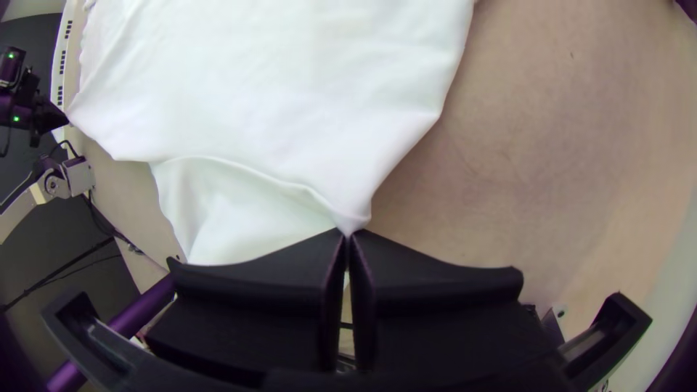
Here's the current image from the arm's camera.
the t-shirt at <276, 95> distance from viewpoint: 138 millimetres
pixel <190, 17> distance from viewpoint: 143 millimetres
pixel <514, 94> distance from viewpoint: 109 millimetres
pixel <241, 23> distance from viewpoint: 135 millimetres
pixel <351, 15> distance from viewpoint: 118 millimetres
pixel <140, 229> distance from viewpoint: 246 millimetres
